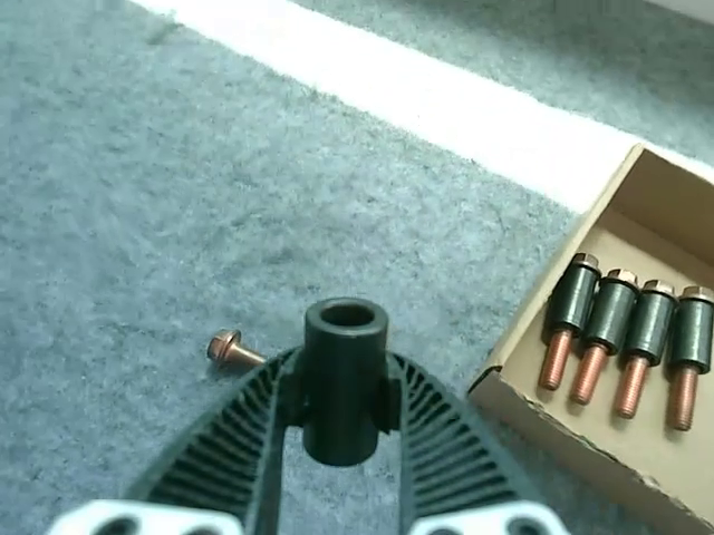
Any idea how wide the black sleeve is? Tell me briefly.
Maybe 19mm.
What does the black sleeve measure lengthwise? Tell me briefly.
37mm, roughly.
